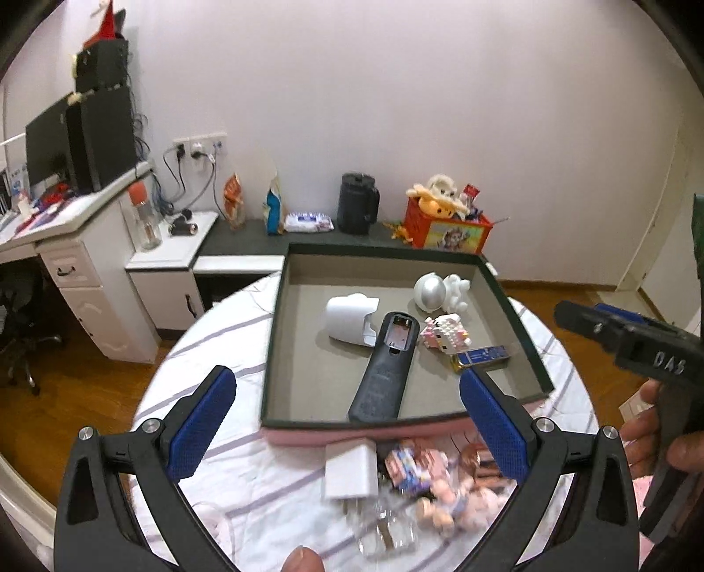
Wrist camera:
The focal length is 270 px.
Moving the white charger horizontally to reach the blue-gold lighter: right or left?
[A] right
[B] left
A
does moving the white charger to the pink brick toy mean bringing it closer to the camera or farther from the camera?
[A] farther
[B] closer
A
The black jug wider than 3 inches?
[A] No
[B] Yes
B
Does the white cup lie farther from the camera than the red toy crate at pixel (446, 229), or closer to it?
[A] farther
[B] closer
B
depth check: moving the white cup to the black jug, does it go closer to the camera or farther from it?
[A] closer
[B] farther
B
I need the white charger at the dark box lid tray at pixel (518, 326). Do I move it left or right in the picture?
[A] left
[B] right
B
